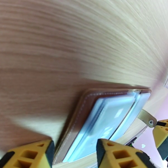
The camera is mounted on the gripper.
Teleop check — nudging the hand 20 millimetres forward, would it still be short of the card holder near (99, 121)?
No
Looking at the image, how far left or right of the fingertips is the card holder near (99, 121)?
19 millimetres to the right
